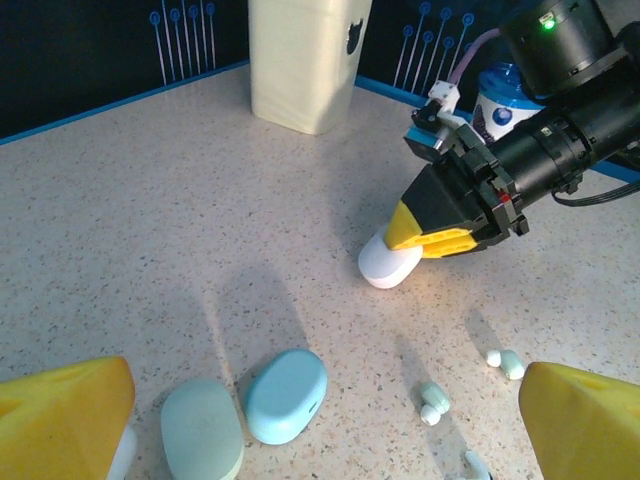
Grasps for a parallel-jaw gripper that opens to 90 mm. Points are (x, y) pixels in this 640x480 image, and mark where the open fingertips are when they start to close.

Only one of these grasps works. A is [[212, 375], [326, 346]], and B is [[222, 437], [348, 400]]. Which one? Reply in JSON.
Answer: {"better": "B", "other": "slips"}

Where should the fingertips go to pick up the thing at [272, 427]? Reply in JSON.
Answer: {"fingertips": [[248, 374], [327, 431]]}

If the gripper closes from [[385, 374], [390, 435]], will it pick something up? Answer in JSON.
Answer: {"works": false, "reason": "misses"}

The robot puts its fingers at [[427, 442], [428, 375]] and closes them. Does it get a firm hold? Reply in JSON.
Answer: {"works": true}

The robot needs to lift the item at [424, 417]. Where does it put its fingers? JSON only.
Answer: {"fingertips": [[403, 400], [461, 414]]}

